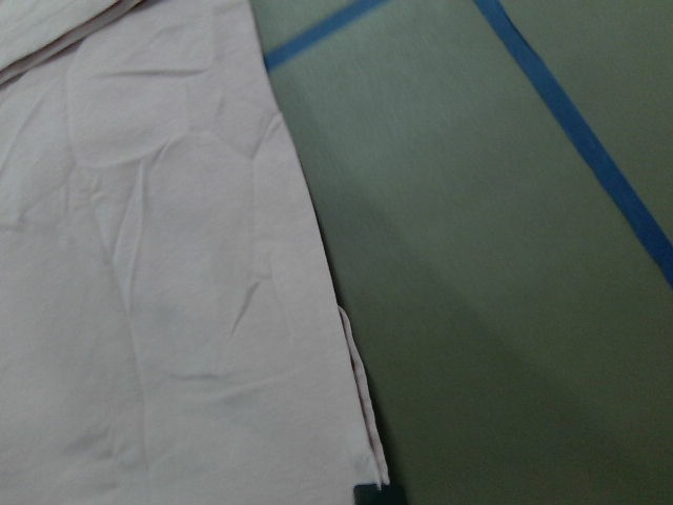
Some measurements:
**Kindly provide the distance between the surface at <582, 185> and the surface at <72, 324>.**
25.1 centimetres

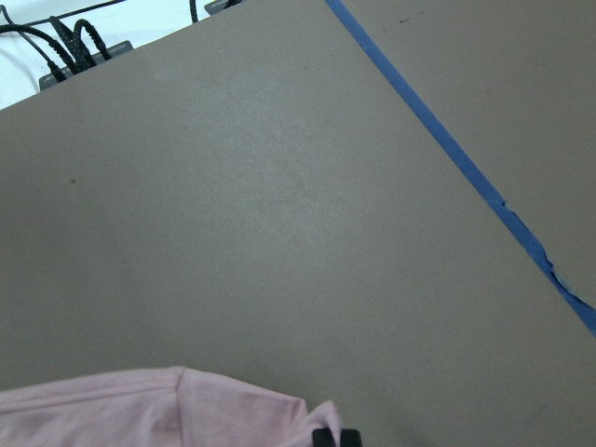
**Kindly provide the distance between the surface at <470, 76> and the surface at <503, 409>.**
20.6 centimetres

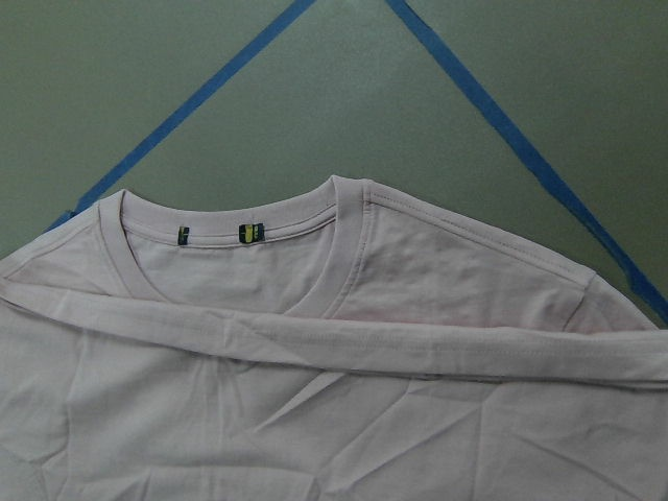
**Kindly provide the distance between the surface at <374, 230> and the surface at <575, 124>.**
12.5 centimetres

